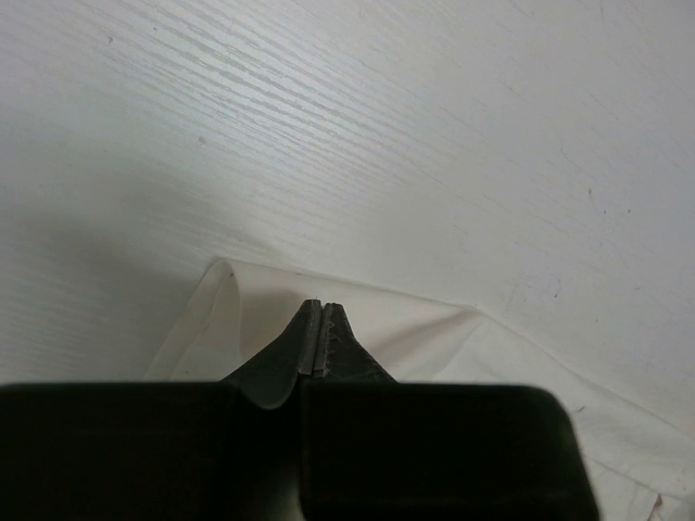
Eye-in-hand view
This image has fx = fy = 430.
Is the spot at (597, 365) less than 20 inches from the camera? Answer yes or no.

yes

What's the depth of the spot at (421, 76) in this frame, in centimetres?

Its depth is about 18.1 centimetres.

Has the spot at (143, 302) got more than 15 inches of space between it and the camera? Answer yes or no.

no

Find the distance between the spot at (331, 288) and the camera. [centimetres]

Its depth is about 19.1 centimetres.

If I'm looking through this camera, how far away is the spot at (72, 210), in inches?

The camera is 5.8 inches from the spot at (72, 210).

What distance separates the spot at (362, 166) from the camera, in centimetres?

The camera is 18.2 centimetres from the spot at (362, 166).

